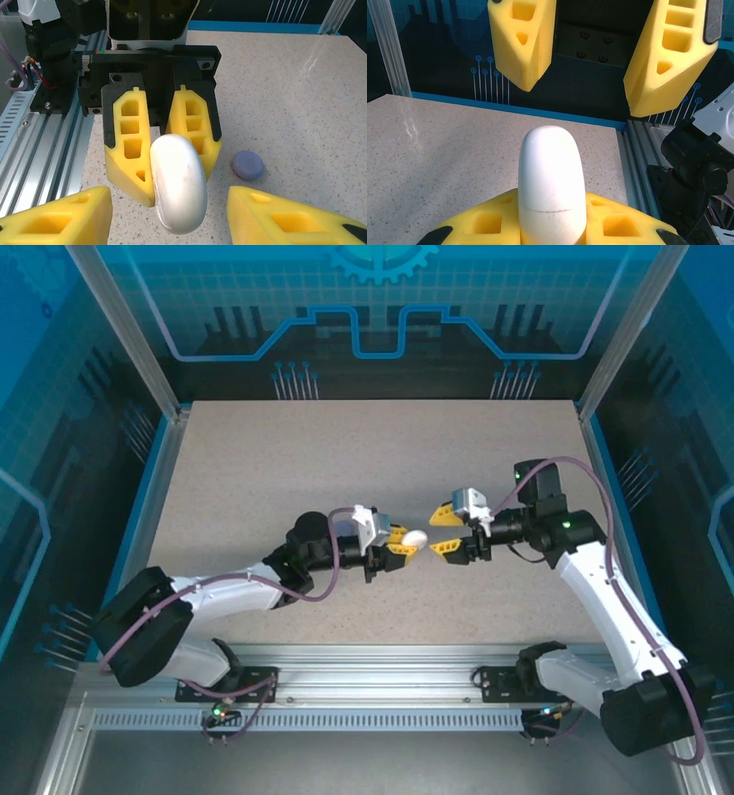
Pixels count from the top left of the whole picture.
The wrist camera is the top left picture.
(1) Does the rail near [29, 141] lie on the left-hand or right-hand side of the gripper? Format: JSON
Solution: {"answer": "left"}
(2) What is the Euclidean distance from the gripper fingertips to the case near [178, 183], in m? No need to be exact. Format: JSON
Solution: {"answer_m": 0.02}
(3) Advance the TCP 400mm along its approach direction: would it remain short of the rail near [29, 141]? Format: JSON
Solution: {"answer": false}
